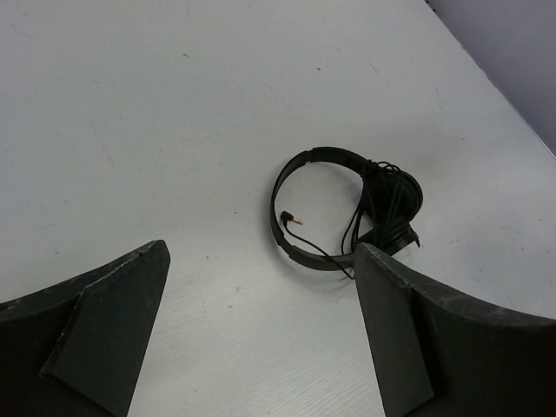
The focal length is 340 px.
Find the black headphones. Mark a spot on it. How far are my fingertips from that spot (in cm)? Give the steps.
Where the fingertips would meet: at (259, 250), depth ≈ 14.9 cm
Black headphones: at (391, 200), depth ≈ 39.4 cm
Ahead = object depth − fingertip depth = 39.4 − 14.9 = 24.5 cm
Right of the fingertips ≈ 14.4 cm
Down from the fingertips ≈ -3.0 cm
Distance = √(ahead² + right² + down²) = √(24.5² + 14.4² + (-3.0)²) = 28.6 cm
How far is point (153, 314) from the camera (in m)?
0.136
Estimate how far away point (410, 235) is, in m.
0.388
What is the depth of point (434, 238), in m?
0.453
